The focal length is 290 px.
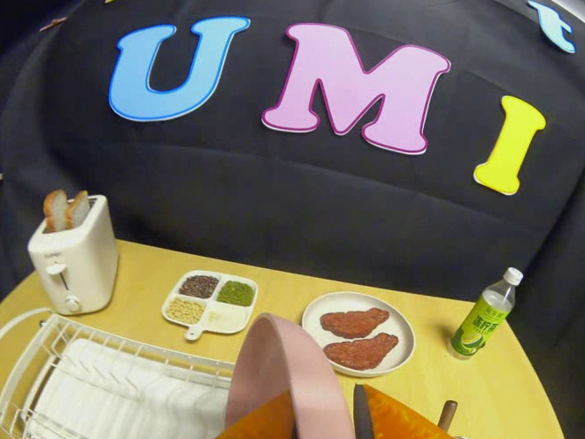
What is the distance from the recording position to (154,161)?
1.857 feet

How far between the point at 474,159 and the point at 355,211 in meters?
0.314

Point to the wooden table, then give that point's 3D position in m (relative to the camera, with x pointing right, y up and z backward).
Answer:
(505, 391), at (0.352, -0.316, -0.299)

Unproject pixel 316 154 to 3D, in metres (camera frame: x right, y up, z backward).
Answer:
(0.043, 0.149, -0.560)

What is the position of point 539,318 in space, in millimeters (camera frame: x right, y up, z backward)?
(755, -311, -599)

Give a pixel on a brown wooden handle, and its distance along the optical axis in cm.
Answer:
[447, 415], 17.1 cm

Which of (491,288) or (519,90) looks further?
(519,90)

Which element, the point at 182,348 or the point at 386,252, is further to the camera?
the point at 386,252

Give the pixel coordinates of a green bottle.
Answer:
(484,317)

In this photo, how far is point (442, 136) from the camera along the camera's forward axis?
53.9cm

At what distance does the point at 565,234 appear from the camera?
0.582 meters

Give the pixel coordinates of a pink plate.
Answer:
(285, 375)

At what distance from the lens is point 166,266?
0.554 m

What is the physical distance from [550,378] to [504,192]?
67.1cm

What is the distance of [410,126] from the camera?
53.3 cm

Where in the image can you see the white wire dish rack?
[90, 391]

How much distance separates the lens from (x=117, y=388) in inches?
10.82

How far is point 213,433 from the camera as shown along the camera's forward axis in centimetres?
24.0

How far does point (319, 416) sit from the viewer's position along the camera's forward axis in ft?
0.267

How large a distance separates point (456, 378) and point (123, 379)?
51.2 centimetres

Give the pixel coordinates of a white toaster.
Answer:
[73, 261]

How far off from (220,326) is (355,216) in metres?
0.371
